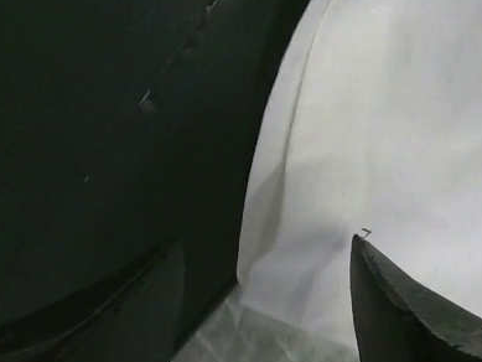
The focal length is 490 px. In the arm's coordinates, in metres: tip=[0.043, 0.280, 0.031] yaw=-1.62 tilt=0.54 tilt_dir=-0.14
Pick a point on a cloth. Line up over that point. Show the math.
Cloth: at (468, 105)
Spot straight below the gripper: (264, 222)
Offset right in the image ~ 0.069 m
Offset up in the image ~ 0.039 m
Image right, in the arm's axes = (cos(yaw), sin(yaw)) = (cos(-1.62), sin(-1.62)) = (-0.049, -0.999)
Image up, in the arm's axes = (-sin(yaw), cos(yaw)) = (0.999, -0.049)
Move = offset right * image right + offset up * image up = 0.069 * (-0.049, -0.999) + 0.039 * (0.999, -0.049) = (0.036, -0.071) m
New position = tip + move = (0.043, 0.280) + (0.036, -0.071) = (0.079, 0.209) m
Distance to move = sqrt(0.036**2 + (-0.071)**2) = 0.080 m
Already lined up (within 0.02 m)? 0.080 >= 0.02, so no
